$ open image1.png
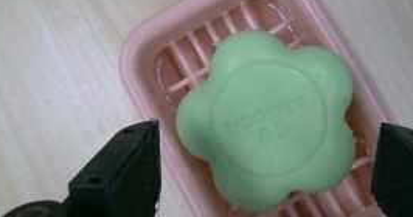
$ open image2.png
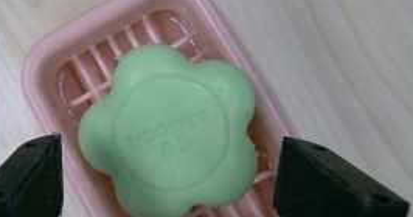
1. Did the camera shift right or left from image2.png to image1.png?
left
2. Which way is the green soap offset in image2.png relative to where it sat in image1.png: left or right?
left
